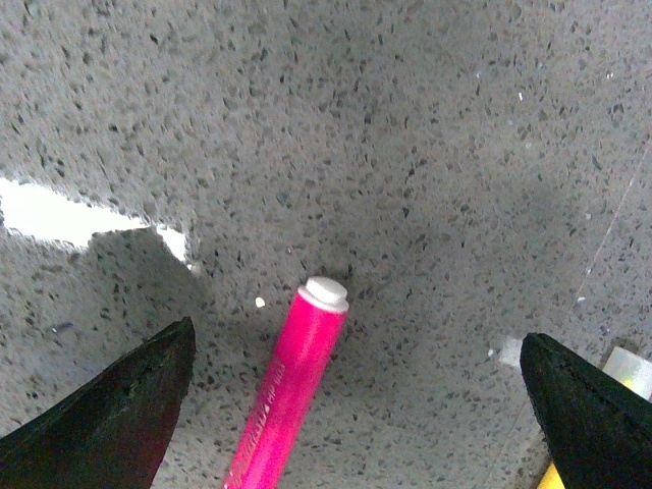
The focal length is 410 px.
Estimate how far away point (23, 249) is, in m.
0.096
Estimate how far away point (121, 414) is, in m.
0.069
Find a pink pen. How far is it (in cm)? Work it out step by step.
Pixel: (320, 306)
Edges: (263, 378), (312, 398)
Size in the image = √((312 - 263)² + (398 - 378)²) = 53 px
Real size ≈ 1.5 cm
Distance = focal length · real size / size in the image = 410 · 1.5 / 53 = 11.6 cm
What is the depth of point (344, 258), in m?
0.116
